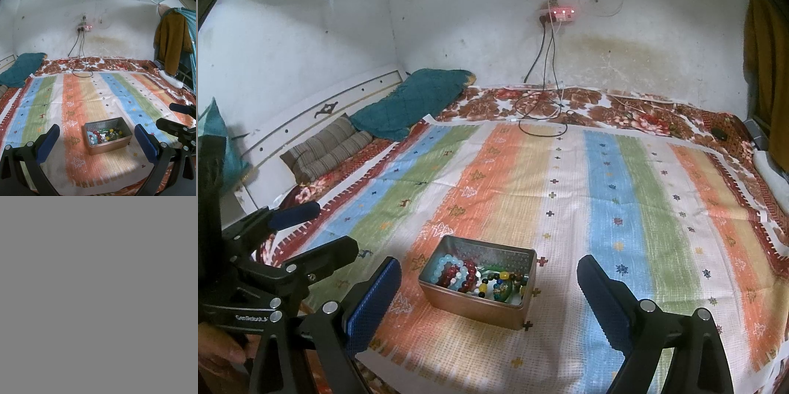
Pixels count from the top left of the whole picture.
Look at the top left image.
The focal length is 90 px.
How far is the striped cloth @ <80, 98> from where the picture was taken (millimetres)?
I'd say 510 mm.
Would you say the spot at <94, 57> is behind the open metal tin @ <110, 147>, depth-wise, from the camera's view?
Yes.
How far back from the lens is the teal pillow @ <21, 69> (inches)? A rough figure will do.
Looks like 24 in.
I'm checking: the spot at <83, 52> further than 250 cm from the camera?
No.
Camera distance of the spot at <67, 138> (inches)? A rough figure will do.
About 11 in.
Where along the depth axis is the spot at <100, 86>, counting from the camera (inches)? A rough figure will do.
The camera is 25 in from the spot at <100, 86>.
